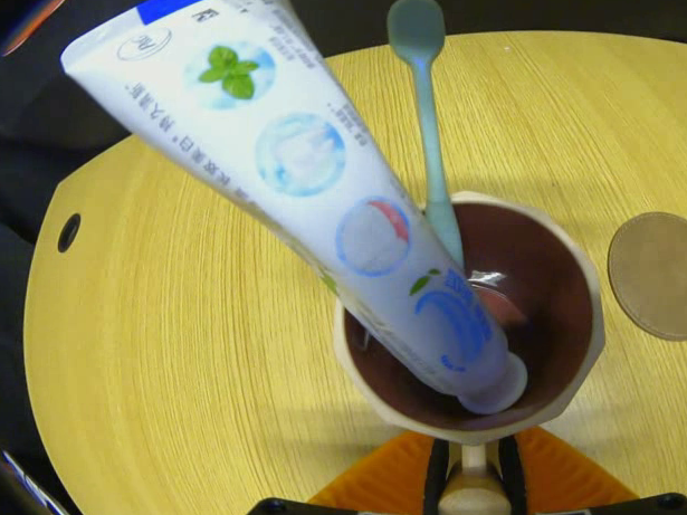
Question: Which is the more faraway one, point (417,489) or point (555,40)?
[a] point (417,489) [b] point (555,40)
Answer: b

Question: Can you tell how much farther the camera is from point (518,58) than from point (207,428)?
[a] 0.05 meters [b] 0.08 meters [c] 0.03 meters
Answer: a

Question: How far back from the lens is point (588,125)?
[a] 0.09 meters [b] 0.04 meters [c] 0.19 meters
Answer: c

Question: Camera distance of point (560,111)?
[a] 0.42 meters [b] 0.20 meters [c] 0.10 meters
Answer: b

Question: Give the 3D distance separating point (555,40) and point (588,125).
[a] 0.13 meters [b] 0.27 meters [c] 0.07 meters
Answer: a

